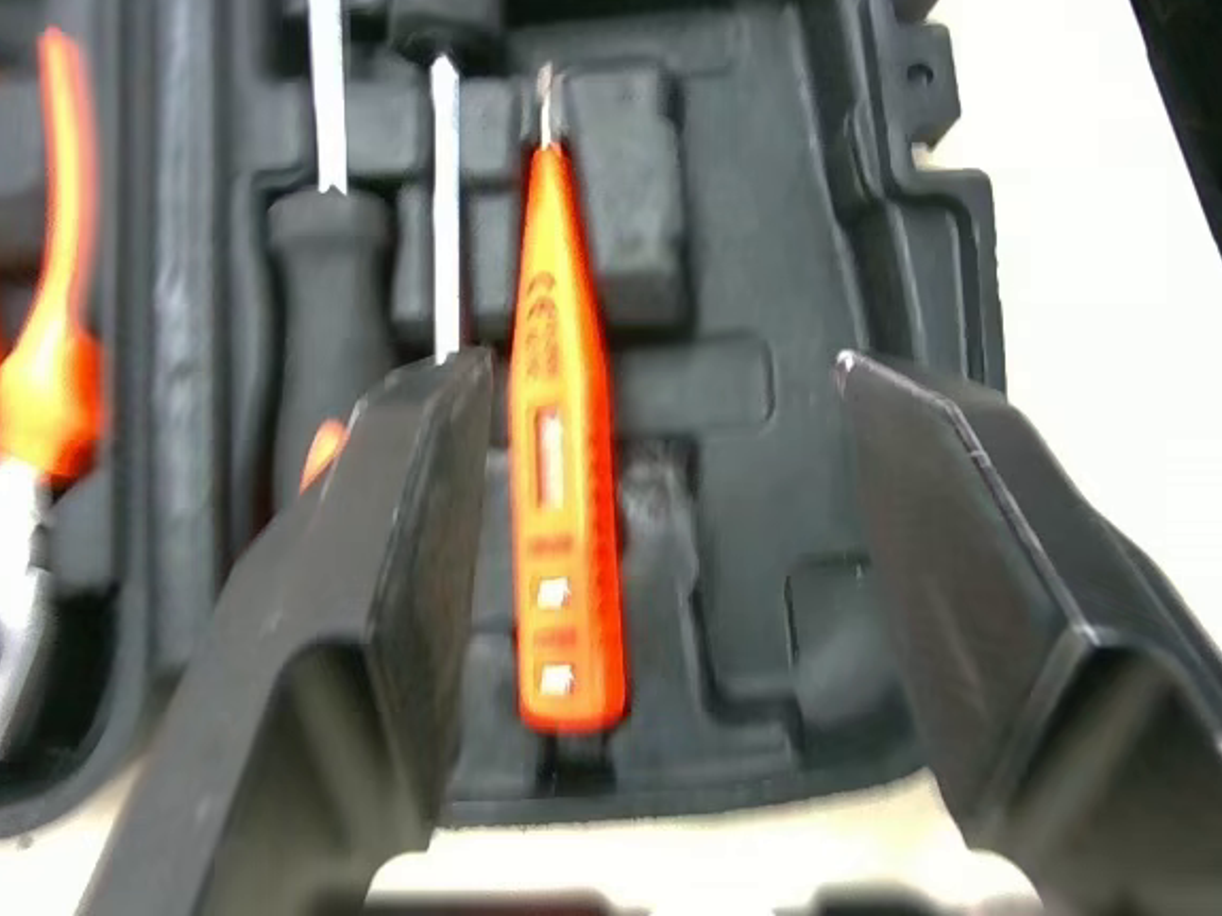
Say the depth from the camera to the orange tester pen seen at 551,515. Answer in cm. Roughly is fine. 15 cm.
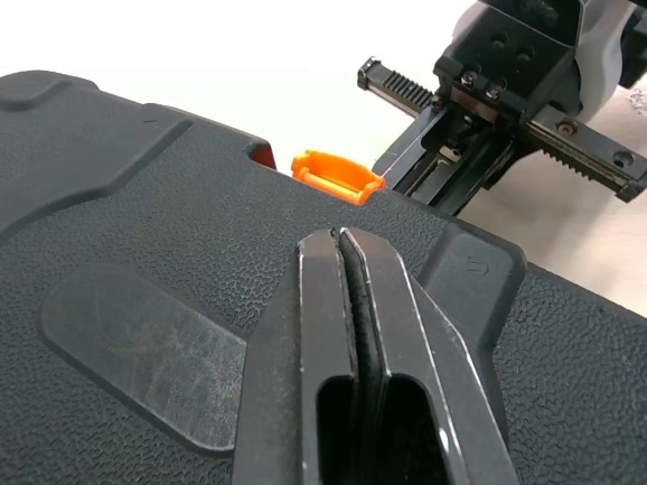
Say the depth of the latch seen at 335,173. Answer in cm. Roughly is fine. 14 cm.
